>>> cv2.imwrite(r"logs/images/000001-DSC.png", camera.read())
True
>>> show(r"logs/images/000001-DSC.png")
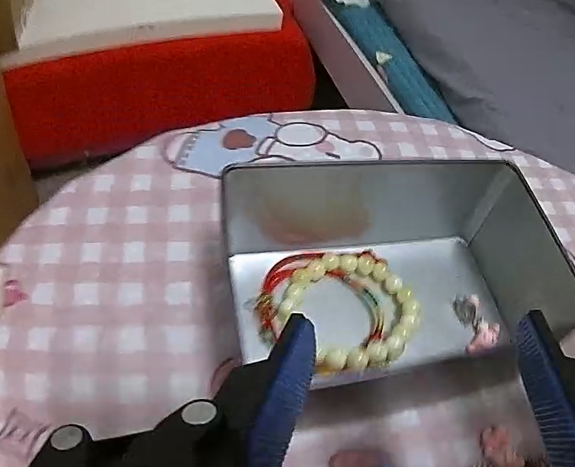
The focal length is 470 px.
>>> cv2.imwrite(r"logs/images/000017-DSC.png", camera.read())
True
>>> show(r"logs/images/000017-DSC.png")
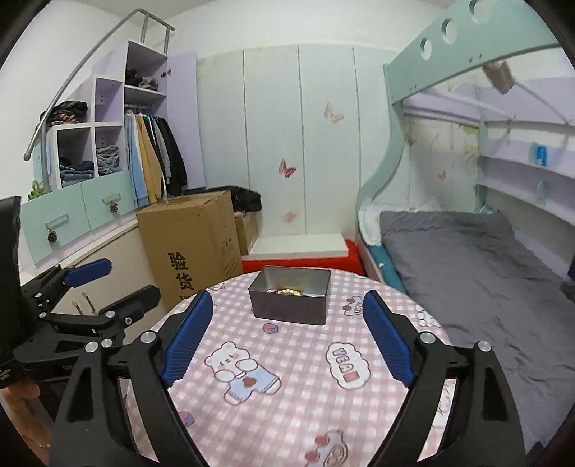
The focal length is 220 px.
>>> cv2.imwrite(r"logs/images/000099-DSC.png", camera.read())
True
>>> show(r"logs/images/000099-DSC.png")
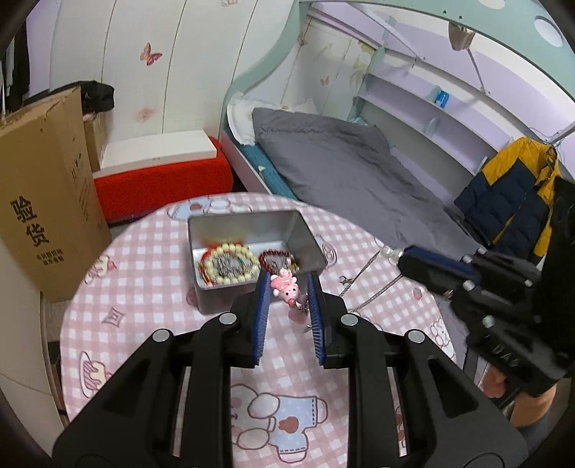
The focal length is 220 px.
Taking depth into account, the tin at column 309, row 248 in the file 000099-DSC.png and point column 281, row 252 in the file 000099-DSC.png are 5.4cm apart.
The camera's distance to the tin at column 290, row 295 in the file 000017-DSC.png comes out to 37.1cm.
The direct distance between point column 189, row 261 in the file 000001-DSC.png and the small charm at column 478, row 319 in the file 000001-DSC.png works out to 15.2cm.
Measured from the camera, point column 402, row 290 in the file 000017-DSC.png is 84.2cm away.
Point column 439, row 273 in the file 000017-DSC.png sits 78.8cm from the camera.
